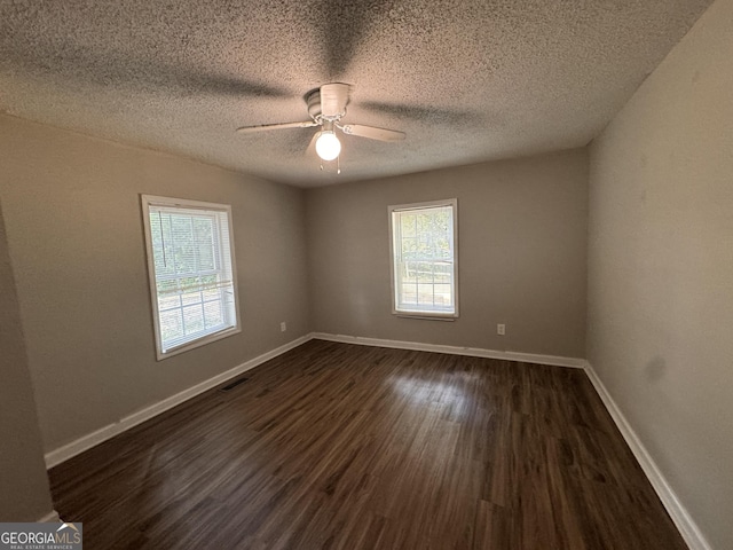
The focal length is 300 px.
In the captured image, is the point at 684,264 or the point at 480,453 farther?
the point at 480,453

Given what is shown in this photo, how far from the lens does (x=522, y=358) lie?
139 inches

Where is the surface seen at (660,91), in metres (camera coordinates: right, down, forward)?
(1.59, -0.99, 1.62)

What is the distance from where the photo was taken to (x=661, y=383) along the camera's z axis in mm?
1677

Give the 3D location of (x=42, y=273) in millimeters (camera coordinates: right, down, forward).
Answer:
(-2199, -12, 2041)

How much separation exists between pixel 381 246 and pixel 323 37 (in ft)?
9.77

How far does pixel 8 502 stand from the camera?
1.43m

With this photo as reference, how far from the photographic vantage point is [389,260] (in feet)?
13.6

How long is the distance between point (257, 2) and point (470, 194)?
3.00m

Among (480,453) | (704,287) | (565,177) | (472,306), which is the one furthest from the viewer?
(472,306)

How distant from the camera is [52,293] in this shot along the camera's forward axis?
208 centimetres

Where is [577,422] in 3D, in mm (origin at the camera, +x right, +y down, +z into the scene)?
(1638, 1141, 2328)

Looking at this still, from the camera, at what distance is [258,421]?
2.52 metres

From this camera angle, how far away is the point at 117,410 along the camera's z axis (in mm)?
2432

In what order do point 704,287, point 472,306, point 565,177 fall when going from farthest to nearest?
point 472,306, point 565,177, point 704,287

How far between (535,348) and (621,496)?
1.95 metres

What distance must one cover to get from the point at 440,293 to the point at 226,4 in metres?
3.48

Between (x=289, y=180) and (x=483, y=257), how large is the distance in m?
2.70

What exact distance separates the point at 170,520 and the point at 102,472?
79cm

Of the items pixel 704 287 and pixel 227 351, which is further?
pixel 227 351

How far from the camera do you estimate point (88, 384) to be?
2.27m

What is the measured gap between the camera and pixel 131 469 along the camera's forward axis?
2.01 metres

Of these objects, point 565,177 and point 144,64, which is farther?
point 565,177
